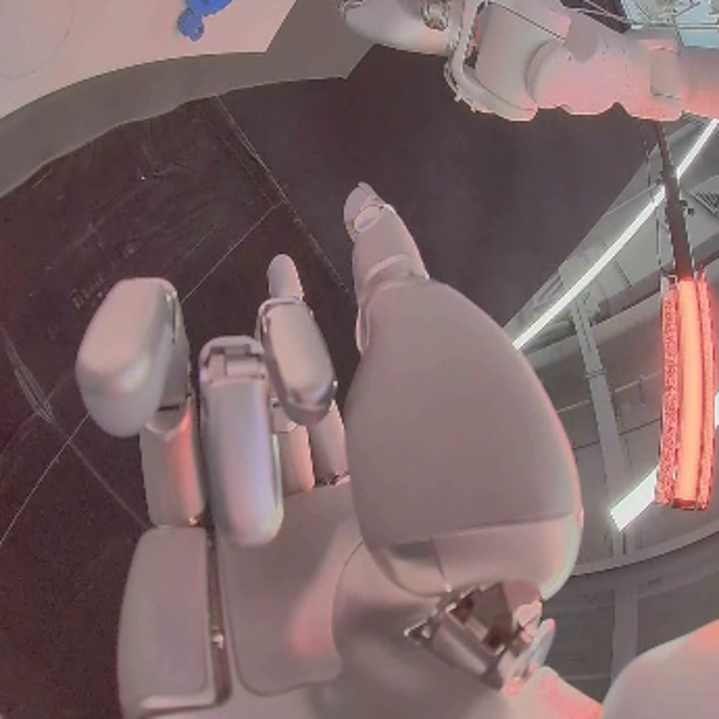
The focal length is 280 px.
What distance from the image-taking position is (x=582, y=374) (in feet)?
7.018

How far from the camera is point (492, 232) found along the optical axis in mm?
998

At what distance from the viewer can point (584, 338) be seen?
209.1 centimetres

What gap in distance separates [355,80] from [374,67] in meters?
0.070

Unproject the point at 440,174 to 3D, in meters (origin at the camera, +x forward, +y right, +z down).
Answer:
(0.885, 0.293, -0.525)

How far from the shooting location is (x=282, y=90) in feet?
2.357

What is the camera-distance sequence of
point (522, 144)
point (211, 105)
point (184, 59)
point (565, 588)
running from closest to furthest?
point (184, 59), point (211, 105), point (522, 144), point (565, 588)

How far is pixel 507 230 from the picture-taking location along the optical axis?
3.274 ft

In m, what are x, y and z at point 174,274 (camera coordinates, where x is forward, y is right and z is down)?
(0.606, -0.471, -0.161)

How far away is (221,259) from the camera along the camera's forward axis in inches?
27.30

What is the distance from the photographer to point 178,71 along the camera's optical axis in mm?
191

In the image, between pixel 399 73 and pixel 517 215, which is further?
pixel 517 215

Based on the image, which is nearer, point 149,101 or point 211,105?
point 149,101

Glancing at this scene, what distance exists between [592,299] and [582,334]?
0.881 meters

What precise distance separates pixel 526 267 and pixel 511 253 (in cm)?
10.6

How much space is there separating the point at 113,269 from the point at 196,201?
279 mm

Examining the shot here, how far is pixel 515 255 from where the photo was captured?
1.048 metres

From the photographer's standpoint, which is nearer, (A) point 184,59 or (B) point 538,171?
(A) point 184,59

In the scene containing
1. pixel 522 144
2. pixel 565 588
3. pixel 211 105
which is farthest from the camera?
pixel 565 588

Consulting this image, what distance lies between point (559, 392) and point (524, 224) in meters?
1.876

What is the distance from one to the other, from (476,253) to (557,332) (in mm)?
2310

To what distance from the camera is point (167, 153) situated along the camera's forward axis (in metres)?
0.602

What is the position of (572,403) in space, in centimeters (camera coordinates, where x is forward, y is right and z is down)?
(214.2, 193.1, 37.4)
